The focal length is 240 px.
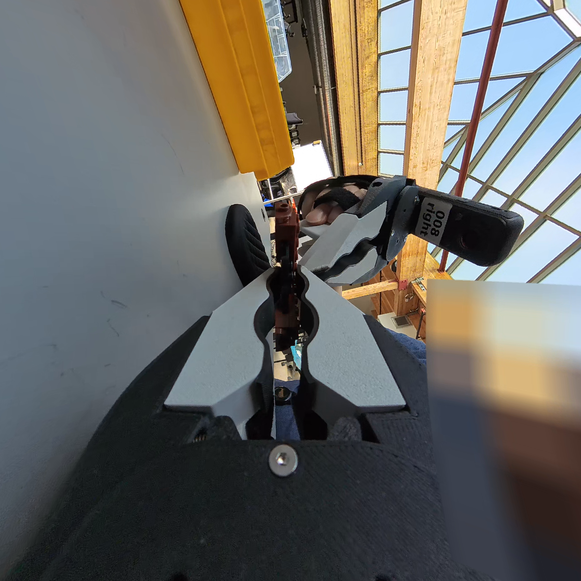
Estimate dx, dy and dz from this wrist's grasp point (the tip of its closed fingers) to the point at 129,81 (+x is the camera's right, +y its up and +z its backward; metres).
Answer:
(-0.104, 0.122, -0.006)

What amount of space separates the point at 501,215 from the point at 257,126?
0.373 meters

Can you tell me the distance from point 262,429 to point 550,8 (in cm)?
779.8

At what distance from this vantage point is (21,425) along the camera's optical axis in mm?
67

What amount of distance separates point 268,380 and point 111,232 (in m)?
0.103

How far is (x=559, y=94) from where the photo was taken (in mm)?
4374

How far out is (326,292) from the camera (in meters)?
0.109

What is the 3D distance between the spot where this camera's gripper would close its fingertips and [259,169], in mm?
363

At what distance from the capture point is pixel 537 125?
4.671 metres

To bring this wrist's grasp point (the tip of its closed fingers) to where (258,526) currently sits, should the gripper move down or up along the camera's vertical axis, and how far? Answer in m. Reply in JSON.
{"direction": "down", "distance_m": 0.055}

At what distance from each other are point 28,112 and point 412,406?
162 millimetres

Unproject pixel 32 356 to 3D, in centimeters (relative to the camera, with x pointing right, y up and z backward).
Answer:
(-7.8, -2.0, -7.3)

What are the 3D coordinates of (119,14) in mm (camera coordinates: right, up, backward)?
(-117, 189, -167)

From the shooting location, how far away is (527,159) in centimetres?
478.6

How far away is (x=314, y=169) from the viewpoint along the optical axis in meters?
3.885

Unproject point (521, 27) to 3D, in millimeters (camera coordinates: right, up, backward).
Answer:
(4311, 4921, -4554)

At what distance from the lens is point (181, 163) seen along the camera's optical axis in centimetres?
20.9

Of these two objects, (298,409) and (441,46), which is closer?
(298,409)

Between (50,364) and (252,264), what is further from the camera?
(252,264)

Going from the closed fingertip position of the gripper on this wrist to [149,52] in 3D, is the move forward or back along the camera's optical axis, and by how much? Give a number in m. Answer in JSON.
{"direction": "forward", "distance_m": 0.046}

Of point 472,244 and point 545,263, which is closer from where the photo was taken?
point 472,244

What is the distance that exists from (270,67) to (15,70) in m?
0.371

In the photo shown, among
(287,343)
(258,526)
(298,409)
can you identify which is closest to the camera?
(258,526)

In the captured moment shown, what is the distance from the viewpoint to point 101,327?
99 millimetres

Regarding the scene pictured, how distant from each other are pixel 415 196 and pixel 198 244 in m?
0.202

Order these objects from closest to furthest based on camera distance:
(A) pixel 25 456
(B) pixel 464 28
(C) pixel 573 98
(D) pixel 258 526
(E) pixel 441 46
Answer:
1. (D) pixel 258 526
2. (A) pixel 25 456
3. (E) pixel 441 46
4. (C) pixel 573 98
5. (B) pixel 464 28

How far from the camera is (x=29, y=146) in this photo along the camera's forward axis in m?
0.087
